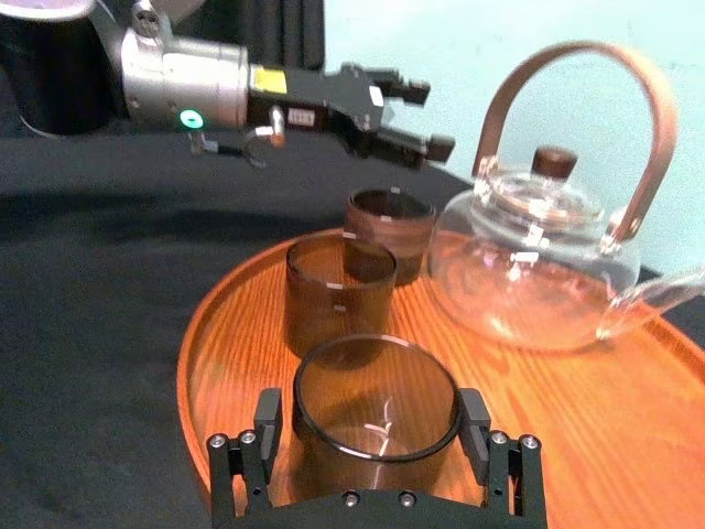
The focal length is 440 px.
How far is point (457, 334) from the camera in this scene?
30.3 centimetres

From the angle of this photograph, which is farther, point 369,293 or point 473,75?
point 473,75

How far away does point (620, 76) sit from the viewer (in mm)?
439

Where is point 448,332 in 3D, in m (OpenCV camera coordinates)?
(0.066, 0.043, 0.305)

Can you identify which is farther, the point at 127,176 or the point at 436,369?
the point at 127,176

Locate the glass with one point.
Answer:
[375,439]

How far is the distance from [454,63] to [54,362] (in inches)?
23.76

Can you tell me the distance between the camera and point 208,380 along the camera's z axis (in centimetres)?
24.0

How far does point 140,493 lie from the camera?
186mm

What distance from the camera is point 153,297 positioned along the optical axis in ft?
1.016

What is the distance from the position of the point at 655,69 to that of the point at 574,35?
0.294 m

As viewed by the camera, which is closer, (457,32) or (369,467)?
(369,467)

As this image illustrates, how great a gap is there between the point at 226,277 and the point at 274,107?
12.4 cm

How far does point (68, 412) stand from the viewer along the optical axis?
21.8cm

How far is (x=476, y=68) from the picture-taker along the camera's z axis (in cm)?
59.1

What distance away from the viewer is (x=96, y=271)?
1.087 ft

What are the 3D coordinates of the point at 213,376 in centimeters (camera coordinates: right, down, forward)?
(-7.9, 5.9, 24.3)

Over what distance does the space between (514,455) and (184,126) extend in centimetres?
27.8
